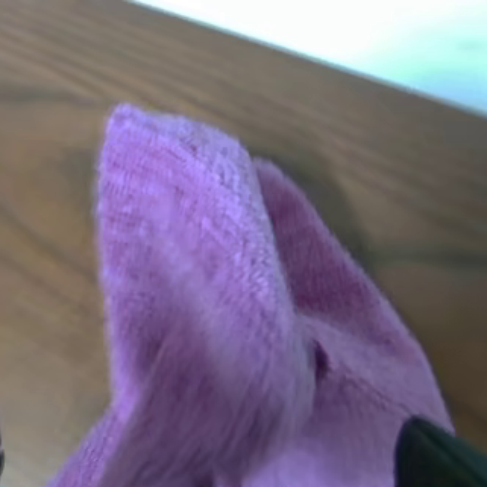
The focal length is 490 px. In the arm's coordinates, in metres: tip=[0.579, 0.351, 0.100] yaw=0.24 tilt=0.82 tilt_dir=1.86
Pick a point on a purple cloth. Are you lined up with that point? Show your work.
Purple cloth: at (272, 377)
Going straight down, the gripper lands at: (205, 458)
Error right in the picture ≈ 0.019 m
Error up in the picture ≈ 0.021 m
Picture right, in the arm's axes = (cos(yaw), sin(yaw)) = (cos(0.24), sin(0.24)) = (0.971, 0.238)
Picture up, in the arm's axes = (-sin(yaw), cos(yaw)) = (-0.238, 0.971)
Move = error right × picture right + error up × picture up = 0.019 × (0.971, 0.238) + 0.021 × (-0.238, 0.971) = (0.013, 0.025) m
Goal = tip + move = (0.579, 0.351) + (0.013, 0.025) = (0.592, 0.376) m
Distance to move = √(0.013² + 0.025²) = 0.028 m
Lined up (within 0.02 m)? 0.028 ≥ 0.02, so no
